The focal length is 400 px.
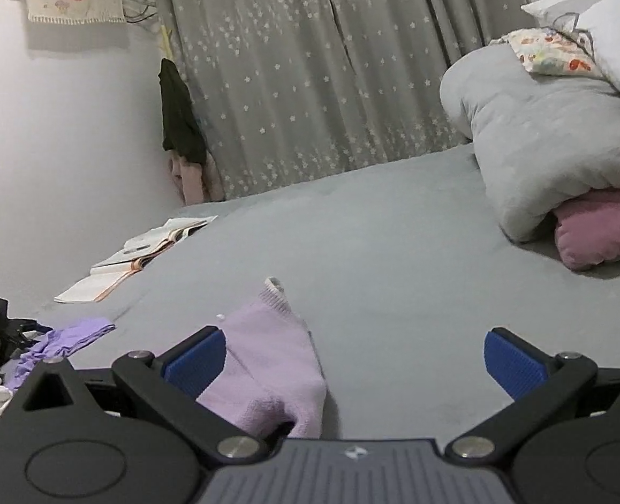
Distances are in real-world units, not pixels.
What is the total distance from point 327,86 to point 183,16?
4.099 feet

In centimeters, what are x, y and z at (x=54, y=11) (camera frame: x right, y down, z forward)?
(-157.2, -136.7, 169.3)

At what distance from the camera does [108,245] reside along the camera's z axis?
221.0cm

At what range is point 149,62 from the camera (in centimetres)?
259.0

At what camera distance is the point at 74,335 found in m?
0.784

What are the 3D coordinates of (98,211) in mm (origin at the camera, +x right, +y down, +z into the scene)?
(-1280, -226, 2165)

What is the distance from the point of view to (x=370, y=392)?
0.352 meters

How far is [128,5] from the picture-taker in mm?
2287

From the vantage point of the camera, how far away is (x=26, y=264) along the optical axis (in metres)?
1.693

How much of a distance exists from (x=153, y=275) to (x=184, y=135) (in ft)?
5.824

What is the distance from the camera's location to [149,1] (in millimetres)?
2469

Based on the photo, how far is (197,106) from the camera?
2.711 m

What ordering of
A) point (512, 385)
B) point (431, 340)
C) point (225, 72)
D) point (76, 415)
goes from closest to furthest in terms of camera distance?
point (76, 415) → point (512, 385) → point (431, 340) → point (225, 72)

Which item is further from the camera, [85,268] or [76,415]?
[85,268]

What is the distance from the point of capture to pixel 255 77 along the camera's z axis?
247.9 centimetres

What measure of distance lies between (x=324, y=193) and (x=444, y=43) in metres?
1.444

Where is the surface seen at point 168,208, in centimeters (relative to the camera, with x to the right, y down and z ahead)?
(-100.6, -29.6, 270.5)

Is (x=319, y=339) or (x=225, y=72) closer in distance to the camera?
(x=319, y=339)

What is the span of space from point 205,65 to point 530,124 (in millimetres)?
2615

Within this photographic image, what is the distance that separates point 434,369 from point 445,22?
223.8cm

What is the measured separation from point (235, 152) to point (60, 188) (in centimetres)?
126.4

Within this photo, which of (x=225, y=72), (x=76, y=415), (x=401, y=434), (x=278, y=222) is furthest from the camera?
(x=225, y=72)

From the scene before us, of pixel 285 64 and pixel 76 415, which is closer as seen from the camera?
pixel 76 415
